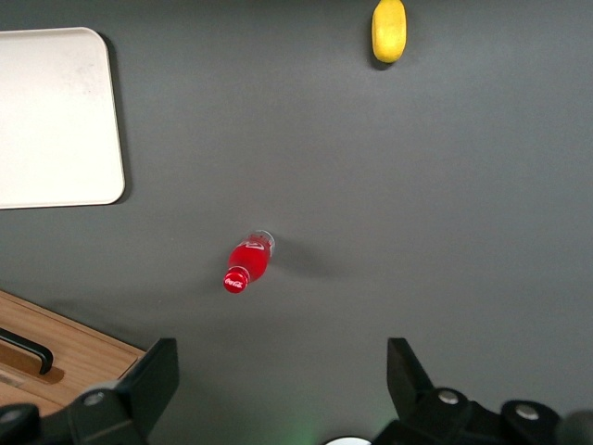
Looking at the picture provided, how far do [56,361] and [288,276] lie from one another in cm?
37.5

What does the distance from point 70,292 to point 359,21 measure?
655mm

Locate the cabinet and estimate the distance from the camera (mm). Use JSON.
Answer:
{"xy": [75, 357], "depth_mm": 555}

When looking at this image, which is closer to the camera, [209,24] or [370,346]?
[209,24]

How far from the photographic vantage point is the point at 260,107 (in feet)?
1.825

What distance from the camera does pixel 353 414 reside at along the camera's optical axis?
0.648 meters

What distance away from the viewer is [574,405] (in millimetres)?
638

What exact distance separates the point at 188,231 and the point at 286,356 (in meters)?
0.278

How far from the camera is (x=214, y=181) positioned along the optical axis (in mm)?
579

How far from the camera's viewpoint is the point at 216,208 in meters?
0.587

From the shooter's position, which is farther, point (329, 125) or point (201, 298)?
point (201, 298)

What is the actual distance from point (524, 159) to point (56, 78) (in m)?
0.753

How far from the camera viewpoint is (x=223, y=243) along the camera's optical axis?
59.7cm

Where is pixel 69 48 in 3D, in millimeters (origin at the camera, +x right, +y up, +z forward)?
(-358, 271, 548)

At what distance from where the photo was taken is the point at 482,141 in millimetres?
559

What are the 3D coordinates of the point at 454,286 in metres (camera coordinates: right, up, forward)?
(0.260, -0.108, 0.602)

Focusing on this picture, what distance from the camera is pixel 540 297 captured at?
60.3 cm

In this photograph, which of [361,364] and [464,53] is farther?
[361,364]
